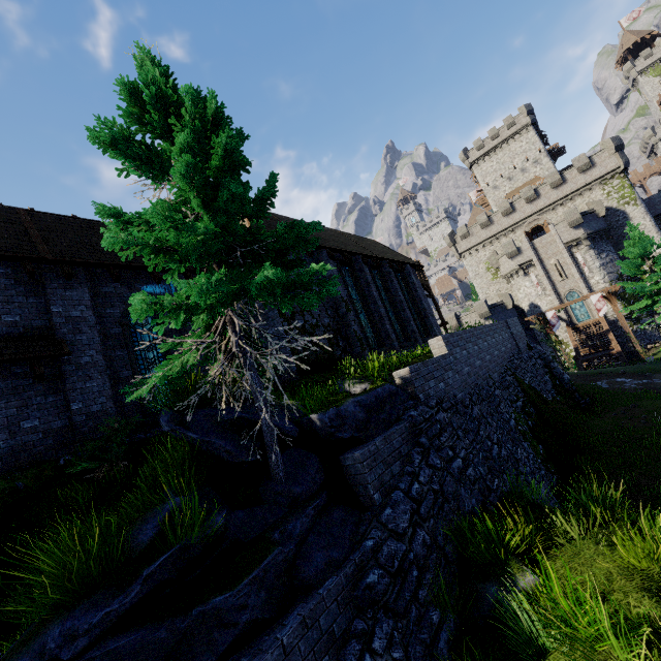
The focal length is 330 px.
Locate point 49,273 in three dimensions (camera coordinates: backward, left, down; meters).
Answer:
(-10.05, 8.56, -1.74)

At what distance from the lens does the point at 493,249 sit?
46.9 metres

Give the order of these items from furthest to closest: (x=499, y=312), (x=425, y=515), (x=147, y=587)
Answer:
(x=499, y=312), (x=425, y=515), (x=147, y=587)

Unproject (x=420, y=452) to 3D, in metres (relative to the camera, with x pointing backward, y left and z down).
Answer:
(-7.19, -1.97, 2.66)

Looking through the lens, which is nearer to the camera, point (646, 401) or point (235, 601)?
point (235, 601)

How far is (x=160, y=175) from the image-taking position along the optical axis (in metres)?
6.00

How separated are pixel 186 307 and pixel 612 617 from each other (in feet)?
21.7

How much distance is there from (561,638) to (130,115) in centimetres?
1058

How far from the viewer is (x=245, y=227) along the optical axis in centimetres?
757

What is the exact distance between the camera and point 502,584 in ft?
16.0

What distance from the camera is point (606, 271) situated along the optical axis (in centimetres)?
3719

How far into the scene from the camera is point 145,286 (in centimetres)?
1227

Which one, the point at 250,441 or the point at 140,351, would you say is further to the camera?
the point at 140,351

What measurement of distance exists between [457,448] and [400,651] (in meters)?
4.51

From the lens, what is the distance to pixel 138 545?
3.99 metres

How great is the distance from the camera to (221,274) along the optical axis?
6047 millimetres

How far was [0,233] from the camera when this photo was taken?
9.89 m

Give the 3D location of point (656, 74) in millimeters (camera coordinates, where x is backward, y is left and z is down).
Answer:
(-67688, -66736, -52352)

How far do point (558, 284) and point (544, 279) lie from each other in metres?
1.58

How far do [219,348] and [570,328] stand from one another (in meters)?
41.1

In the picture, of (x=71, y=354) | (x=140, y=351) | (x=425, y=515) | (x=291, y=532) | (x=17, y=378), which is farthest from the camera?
(x=140, y=351)

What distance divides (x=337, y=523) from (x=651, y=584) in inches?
163

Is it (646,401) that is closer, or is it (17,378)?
(17,378)
